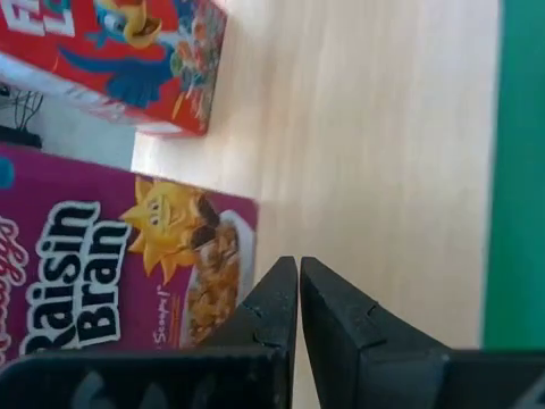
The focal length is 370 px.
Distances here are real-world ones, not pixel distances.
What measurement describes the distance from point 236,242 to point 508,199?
199 mm

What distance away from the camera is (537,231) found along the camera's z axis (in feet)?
0.793

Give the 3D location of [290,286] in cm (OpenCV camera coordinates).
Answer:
(0.4, 1.9, 8.3)

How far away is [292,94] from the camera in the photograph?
0.177 m

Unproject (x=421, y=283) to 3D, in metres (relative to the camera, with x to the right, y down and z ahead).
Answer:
(0.056, 0.030, 0.138)

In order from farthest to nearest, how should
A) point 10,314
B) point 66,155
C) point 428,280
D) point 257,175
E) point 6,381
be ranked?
point 66,155 → point 257,175 → point 428,280 → point 10,314 → point 6,381

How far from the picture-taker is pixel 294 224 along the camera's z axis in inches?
6.62

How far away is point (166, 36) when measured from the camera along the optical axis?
0.552ft

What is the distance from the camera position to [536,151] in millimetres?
247

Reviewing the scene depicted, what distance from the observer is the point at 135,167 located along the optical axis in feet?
0.739

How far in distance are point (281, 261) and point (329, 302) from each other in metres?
0.029

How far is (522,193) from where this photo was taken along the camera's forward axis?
0.815 ft

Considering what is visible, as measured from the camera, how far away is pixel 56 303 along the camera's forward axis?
0.097m

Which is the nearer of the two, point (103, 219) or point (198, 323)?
point (103, 219)

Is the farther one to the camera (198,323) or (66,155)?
(66,155)

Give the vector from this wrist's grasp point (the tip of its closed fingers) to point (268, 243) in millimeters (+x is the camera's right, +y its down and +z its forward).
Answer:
(-10, -2, 64)

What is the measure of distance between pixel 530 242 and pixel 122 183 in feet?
0.833

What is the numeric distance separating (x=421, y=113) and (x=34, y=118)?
8.270 ft

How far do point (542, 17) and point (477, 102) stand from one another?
184 millimetres

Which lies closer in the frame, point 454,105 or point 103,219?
point 103,219

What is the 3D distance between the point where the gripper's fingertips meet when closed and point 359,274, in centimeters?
5.0

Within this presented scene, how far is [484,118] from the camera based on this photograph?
5.30 inches

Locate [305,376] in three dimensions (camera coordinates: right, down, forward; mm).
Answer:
(14, 74, 156)

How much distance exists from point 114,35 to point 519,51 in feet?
0.866

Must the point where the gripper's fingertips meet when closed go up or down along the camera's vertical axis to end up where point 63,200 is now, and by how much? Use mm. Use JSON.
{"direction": "up", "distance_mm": 21}

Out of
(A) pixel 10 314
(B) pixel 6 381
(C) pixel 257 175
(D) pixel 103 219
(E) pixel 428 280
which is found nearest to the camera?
(B) pixel 6 381

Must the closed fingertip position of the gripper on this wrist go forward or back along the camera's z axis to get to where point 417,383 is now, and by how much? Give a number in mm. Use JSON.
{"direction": "back", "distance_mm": 69}
